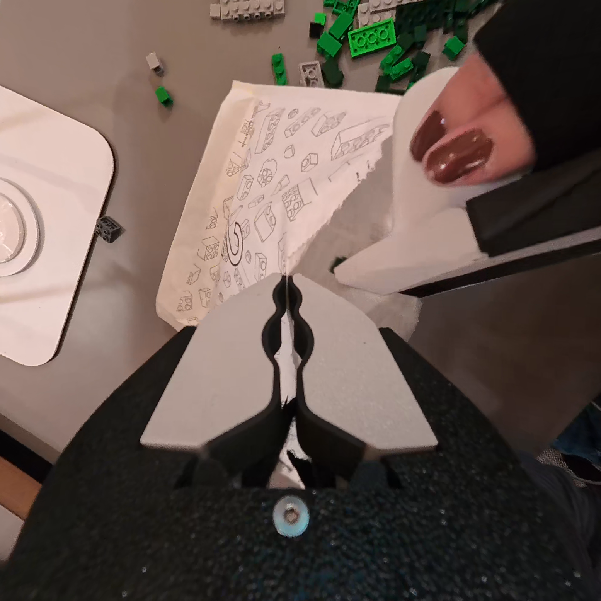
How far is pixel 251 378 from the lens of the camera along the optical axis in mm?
78

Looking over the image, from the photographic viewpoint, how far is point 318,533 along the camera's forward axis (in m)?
0.05

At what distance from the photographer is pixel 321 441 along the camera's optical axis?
71mm

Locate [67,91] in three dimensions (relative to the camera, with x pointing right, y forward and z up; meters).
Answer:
(-0.193, 0.248, 0.172)

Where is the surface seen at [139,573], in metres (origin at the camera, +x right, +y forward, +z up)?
(-0.023, 0.042, -0.038)

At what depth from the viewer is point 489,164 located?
74mm

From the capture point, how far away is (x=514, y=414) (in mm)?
270

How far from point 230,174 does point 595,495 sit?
0.34m

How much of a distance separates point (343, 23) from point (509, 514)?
289 mm

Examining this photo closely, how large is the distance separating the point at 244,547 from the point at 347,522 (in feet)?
0.05

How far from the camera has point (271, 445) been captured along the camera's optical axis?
0.246 ft

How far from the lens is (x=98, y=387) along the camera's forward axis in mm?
288

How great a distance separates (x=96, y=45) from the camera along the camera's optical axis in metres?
0.24

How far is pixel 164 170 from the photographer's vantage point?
0.25 metres

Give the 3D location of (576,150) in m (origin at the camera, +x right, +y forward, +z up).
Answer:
(0.056, 0.066, 0.031)

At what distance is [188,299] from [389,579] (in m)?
0.24

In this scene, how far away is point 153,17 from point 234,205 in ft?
0.61
